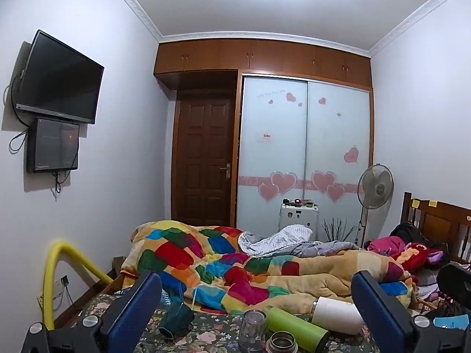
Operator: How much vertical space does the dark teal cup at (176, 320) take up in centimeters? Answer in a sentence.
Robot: I'd say 7 cm.
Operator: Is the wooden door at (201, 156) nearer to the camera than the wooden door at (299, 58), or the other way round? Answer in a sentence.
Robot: The wooden door at (299, 58) is closer to the camera.
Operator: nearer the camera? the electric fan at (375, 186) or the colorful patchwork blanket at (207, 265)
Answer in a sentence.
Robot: The colorful patchwork blanket is closer to the camera.
